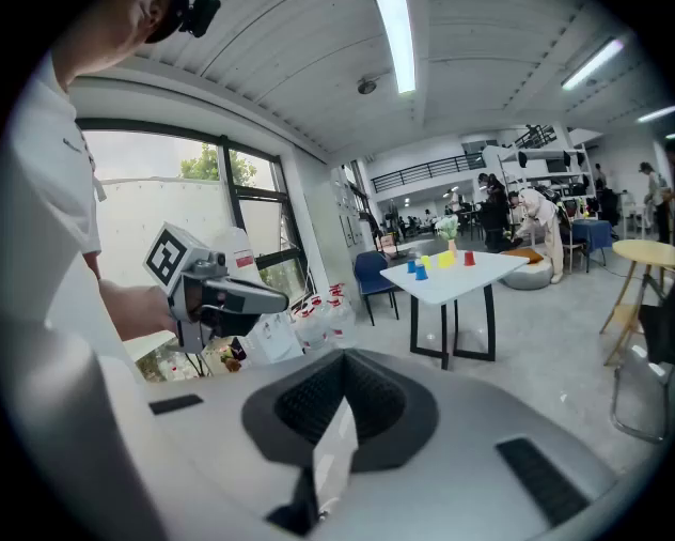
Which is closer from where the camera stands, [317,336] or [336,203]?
[317,336]

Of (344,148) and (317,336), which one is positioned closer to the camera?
(317,336)

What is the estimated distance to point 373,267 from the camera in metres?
2.075

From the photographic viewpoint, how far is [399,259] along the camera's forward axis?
371.1 centimetres

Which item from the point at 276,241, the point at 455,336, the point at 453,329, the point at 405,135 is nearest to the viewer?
the point at 455,336

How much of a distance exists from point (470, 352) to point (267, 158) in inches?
126.24

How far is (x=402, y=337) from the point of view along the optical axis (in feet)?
4.829

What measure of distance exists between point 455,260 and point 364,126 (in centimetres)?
278.9

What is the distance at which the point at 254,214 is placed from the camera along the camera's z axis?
5.919 feet

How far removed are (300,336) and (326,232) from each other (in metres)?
1.352

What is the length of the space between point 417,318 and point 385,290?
69.4 centimetres

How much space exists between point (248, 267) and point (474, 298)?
91.17 inches

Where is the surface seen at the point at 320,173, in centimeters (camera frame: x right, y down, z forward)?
(-32.3, -182.3, 276.3)

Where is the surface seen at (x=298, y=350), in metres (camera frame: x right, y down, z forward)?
(-0.313, 0.634, 1.197)

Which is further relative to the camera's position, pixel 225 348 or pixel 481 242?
pixel 481 242

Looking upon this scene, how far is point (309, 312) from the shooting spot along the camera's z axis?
5.036 feet

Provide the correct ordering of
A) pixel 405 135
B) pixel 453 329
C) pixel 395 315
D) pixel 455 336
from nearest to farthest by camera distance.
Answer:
pixel 455 336
pixel 453 329
pixel 395 315
pixel 405 135

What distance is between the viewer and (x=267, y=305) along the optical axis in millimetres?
203

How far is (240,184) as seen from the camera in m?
1.619

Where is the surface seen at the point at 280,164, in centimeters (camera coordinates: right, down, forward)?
(-89.1, -163.0, 214.6)

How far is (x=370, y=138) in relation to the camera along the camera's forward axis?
260.0cm

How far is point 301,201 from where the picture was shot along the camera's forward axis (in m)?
2.183

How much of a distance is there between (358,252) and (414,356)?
1635 mm
